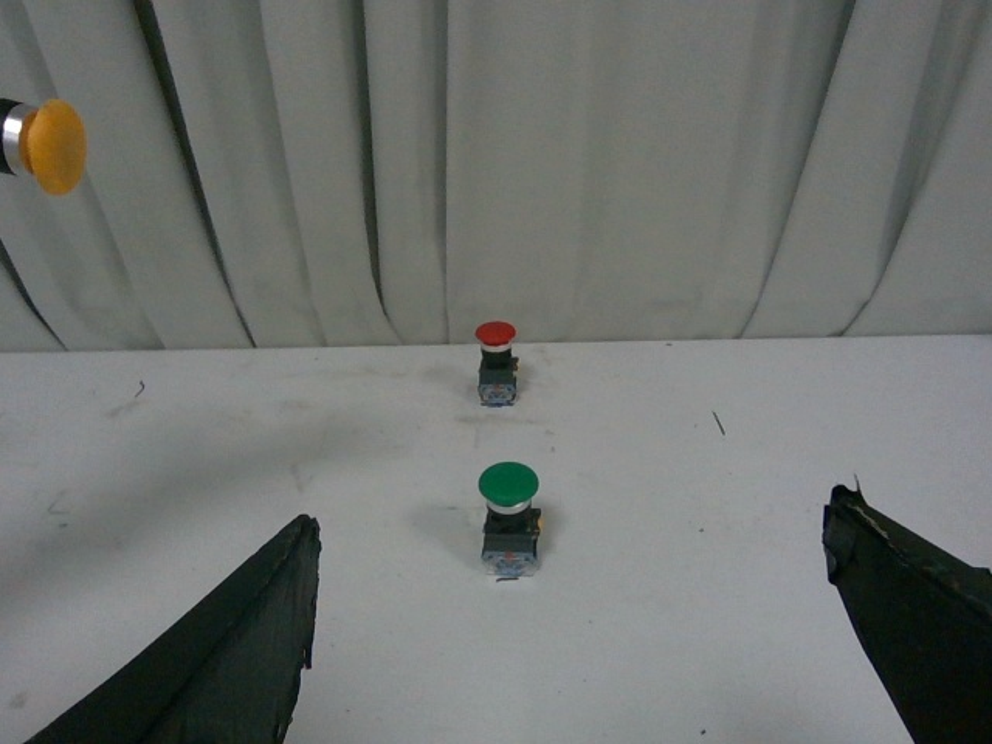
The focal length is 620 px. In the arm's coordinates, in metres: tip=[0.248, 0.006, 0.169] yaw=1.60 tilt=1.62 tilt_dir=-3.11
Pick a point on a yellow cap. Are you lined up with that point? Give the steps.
Yellow cap: at (53, 135)
Spot straight below the gripper: below the picture
Offset right in the picture ≈ -0.194 m
Offset up in the picture ≈ 0.196 m
Picture right, in the arm's axes = (cos(yaw), sin(yaw)) = (cos(1.60), sin(1.60)) = (-0.029, 1.000)
Picture up, in the arm's axes = (-sin(yaw), cos(yaw)) = (-1.000, -0.029)
Move = offset right × picture right + offset up × picture up = -0.194 × (-0.029, 1.000) + 0.196 × (-1.000, -0.029) = (-0.190, -0.200) m
New position = tip + move = (0.248, 0.006) + (-0.190, -0.200) = (0.058, -0.194) m
Length of the move = √((-0.190)² + (-0.200)²) = 0.276 m
Lined up (within 0.02 m)? 0.276 ≥ 0.02, so no
